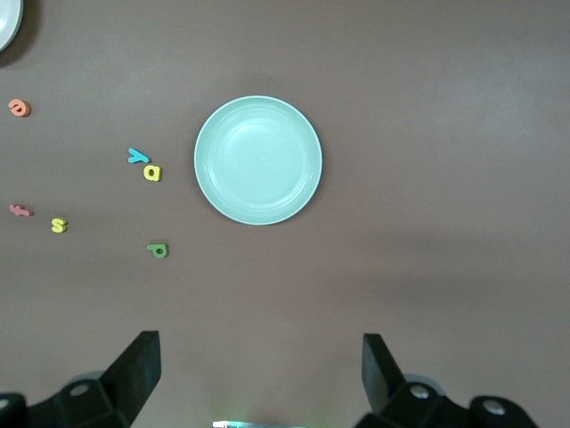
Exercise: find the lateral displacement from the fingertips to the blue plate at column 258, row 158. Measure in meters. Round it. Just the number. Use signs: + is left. 0.03
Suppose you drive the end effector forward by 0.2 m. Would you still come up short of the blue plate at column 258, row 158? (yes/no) yes
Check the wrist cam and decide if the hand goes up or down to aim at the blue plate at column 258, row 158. up
